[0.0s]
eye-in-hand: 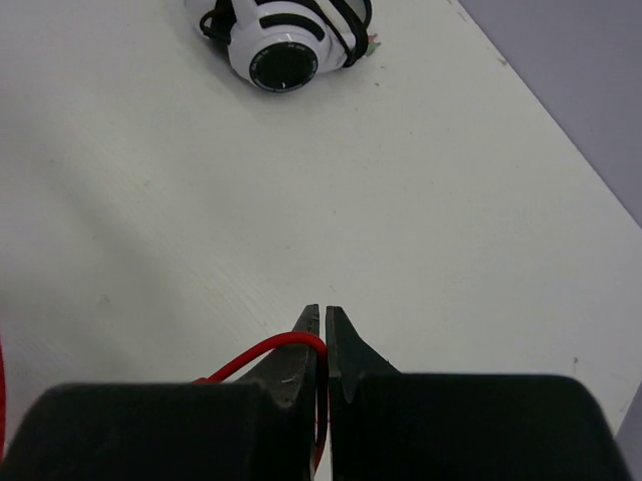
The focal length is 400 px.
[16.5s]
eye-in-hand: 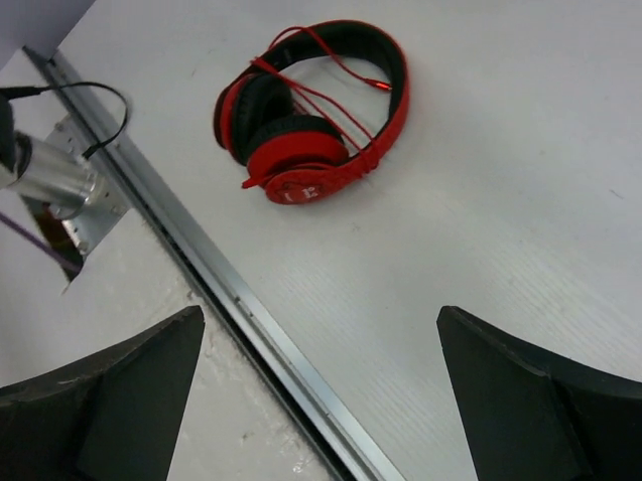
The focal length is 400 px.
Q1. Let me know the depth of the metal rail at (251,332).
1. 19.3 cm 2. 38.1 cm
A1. 2

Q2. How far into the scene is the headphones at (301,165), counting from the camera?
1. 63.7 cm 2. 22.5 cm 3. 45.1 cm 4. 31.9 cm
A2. 4

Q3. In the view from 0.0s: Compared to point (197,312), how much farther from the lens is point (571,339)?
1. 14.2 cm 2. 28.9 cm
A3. 1

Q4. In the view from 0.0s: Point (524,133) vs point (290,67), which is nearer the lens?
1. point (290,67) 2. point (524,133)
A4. 1

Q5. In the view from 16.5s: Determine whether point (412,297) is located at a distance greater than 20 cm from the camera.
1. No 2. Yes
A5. 2

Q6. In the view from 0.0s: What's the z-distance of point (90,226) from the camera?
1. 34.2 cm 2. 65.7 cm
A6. 1

